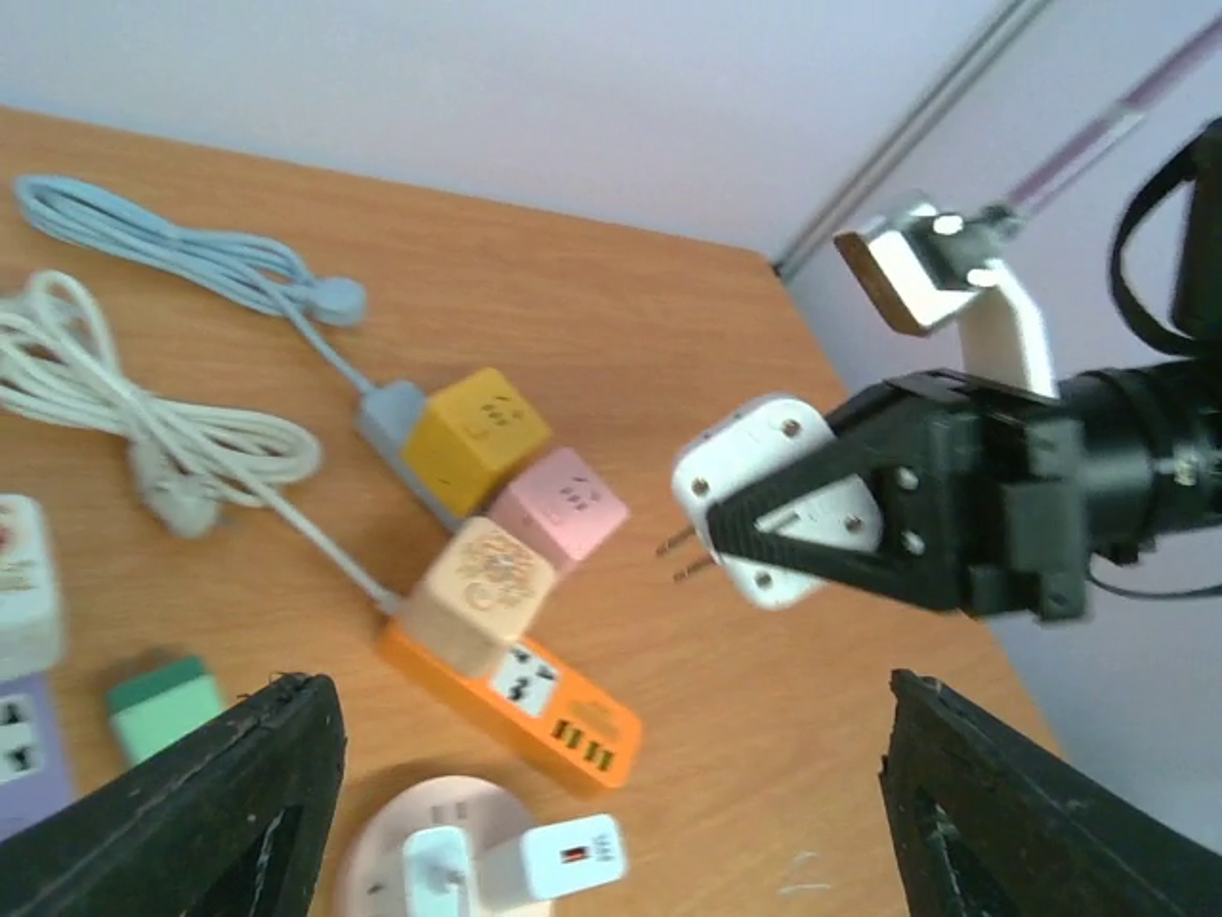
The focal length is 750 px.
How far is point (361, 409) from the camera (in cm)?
48.1
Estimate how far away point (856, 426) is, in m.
0.238
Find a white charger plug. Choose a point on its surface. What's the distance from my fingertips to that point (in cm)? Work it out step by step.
Where the fingertips would meet: pixel (610, 717), depth ~ 9.5 cm
White charger plug: pixel (31, 621), depth ~ 27.4 cm
Ahead = object depth - fingertip depth = 27.4 - 9.5 = 17.9 cm
Right of the fingertips ~ -21.3 cm
Down from the fingertips ~ 2.9 cm
Distance = sqrt(ahead**2 + right**2 + down**2) = sqrt(17.9**2 + (-21.3)**2 + 2.9**2) = 28.0 cm
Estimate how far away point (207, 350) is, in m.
0.475
